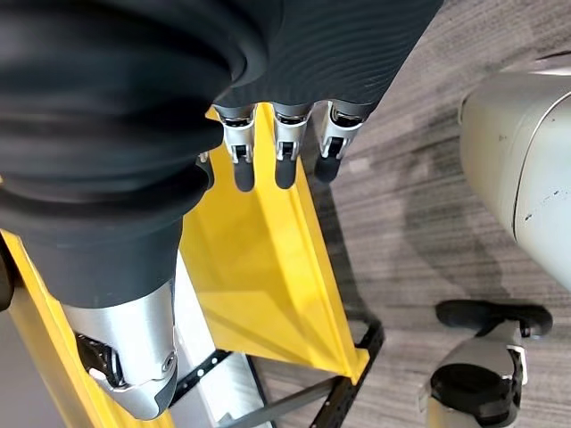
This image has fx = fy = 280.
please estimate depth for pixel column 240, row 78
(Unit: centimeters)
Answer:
The camera is 6.5 cm from pixel column 240, row 78.
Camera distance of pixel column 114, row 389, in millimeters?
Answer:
77 mm or so.
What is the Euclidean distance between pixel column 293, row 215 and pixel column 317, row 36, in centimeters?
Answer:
That's roughly 40.3 cm.
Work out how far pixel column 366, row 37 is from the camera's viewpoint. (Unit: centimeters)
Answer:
The camera is 7.2 cm from pixel column 366, row 37.
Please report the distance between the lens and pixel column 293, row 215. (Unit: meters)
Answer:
Looks like 0.470 m.
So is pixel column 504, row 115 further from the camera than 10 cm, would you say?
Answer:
yes
